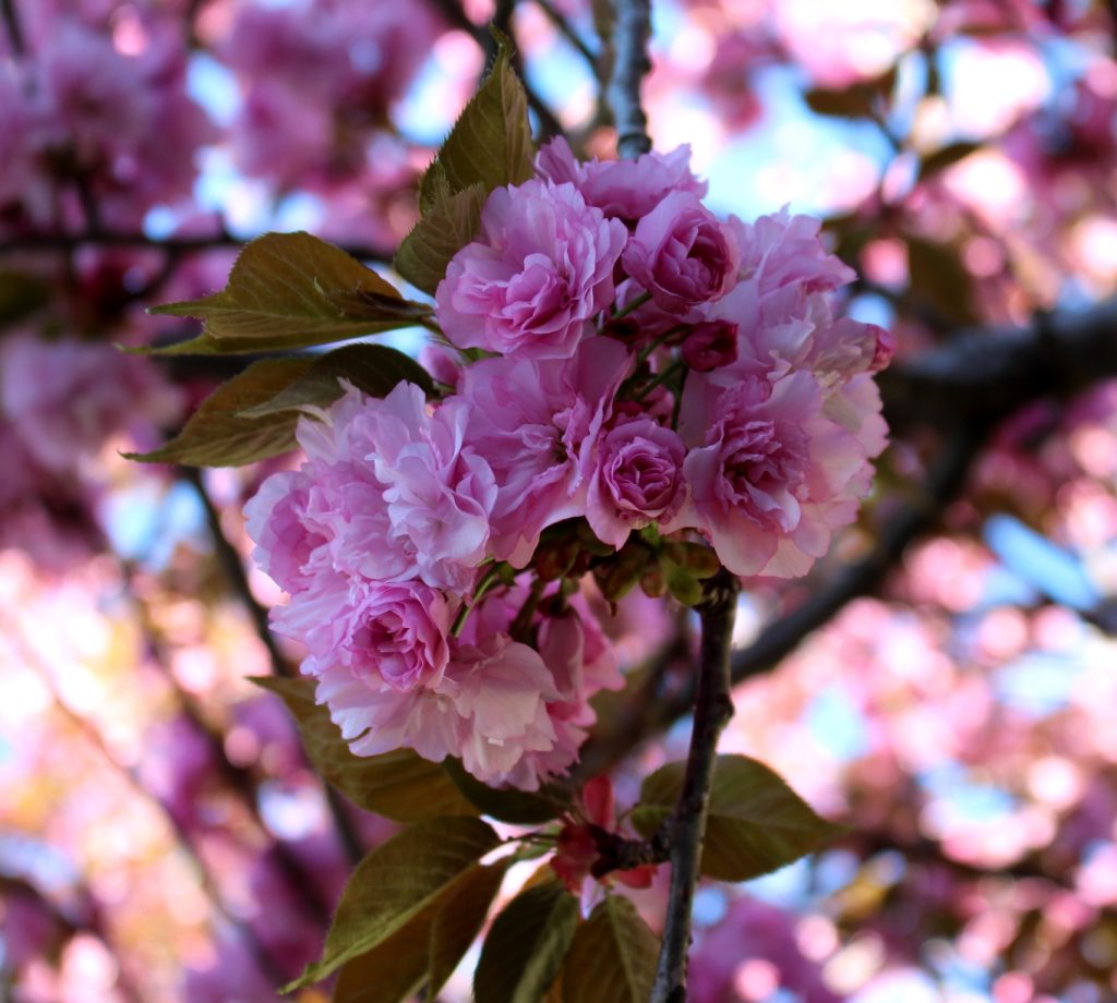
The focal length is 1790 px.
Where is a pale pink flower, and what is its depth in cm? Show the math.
Location: (380, 495)
Opposite edges: (248, 524), (490, 470)
Apparent size = sqrt((490 - 248)**2 + (524 - 470)**2) = 248 px
Real size ~ 5.9 cm
Depth = focal length * real size / apparent size = 1790 * 5.9 / 248 = 42.6 cm
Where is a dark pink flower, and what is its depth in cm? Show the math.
Location: (540, 436)
Opposite edges: (502, 558), (585, 342)
Apparent size = sqrt((585 - 502)**2 + (558 - 342)**2) = 231 px
Real size ~ 5.5 cm
Depth = focal length * real size / apparent size = 1790 * 5.5 / 231 = 42.6 cm
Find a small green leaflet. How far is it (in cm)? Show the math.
Location: (292, 300)
Opposite edges: (154, 313), (427, 306)
Apparent size = sqrt((427 - 154)**2 + (313 - 306)**2) = 273 px
Real size ~ 6.9 cm
Depth = focal length * real size / apparent size = 1790 * 6.9 / 273 = 45.2 cm
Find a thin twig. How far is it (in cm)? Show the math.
Location: (697, 785)
Opposite edges: (667, 1000), (724, 571)
Apparent size = sqrt((724 - 667)**2 + (1000 - 571)**2) = 433 px
Real size ~ 11.3 cm
Depth = focal length * real size / apparent size = 1790 * 11.3 / 433 = 46.7 cm
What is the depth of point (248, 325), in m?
0.450
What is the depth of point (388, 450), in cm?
42.9
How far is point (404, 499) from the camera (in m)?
0.416
